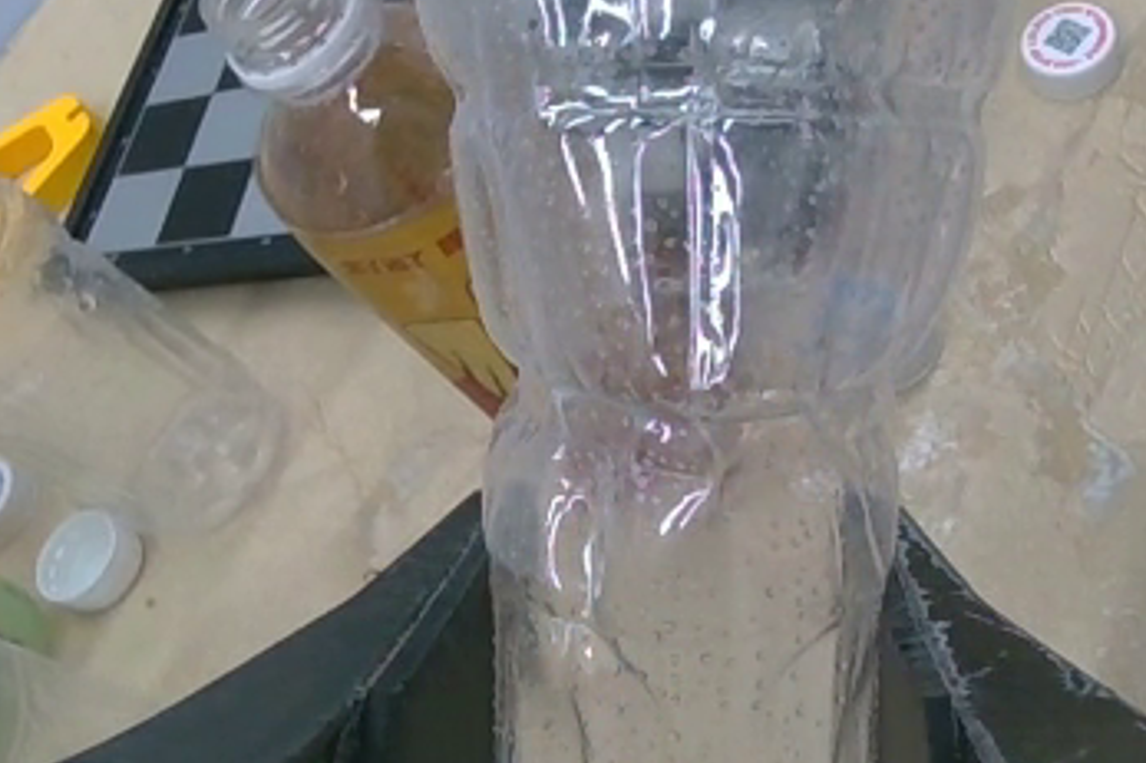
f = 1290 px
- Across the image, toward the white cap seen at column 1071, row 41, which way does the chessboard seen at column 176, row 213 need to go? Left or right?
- Right
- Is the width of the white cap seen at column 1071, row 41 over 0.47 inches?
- Yes
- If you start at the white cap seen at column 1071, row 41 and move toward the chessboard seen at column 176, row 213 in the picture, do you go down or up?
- Down
